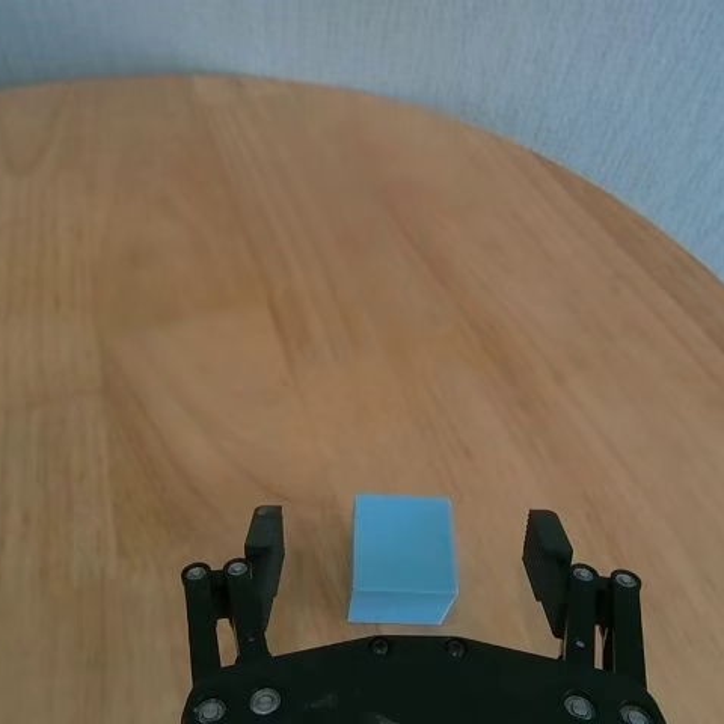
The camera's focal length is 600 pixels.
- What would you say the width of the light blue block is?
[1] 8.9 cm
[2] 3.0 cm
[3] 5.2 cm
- 2
